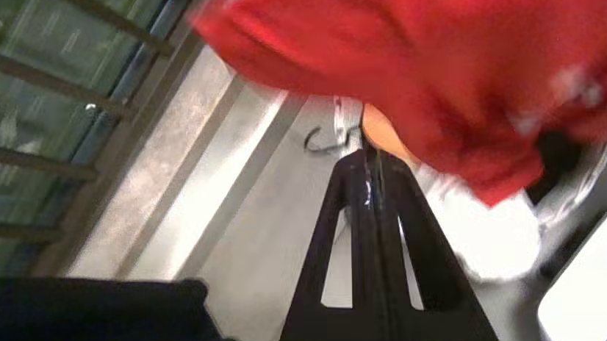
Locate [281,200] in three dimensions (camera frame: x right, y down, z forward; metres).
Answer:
(-0.050, 0.068, 1.087)

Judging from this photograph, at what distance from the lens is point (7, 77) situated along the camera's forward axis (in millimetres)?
706

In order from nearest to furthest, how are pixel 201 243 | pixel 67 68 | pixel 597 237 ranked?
pixel 597 237 → pixel 67 68 → pixel 201 243

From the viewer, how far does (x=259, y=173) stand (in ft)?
3.64

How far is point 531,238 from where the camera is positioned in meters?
0.57

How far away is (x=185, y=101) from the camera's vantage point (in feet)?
3.01

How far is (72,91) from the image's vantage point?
78.0 cm

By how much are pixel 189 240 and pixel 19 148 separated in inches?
14.81

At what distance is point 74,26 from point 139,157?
0.26 metres

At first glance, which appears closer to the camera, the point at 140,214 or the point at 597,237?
the point at 597,237

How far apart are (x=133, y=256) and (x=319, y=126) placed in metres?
0.46

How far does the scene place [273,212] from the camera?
108.9cm

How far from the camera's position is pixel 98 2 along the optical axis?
2.440 ft

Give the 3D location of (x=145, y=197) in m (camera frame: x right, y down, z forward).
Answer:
(-0.297, 0.051, 0.915)

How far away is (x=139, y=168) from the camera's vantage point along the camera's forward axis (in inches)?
36.61

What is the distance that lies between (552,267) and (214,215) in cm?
67.8

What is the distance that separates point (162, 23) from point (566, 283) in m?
0.77

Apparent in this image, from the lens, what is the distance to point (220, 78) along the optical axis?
900mm

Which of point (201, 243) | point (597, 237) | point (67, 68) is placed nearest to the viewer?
point (597, 237)

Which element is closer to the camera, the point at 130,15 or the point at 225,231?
the point at 130,15

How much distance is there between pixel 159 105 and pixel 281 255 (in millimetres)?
413

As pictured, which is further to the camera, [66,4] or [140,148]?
[140,148]

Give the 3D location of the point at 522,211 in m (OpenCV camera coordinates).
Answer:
(0.273, 0.051, 0.583)
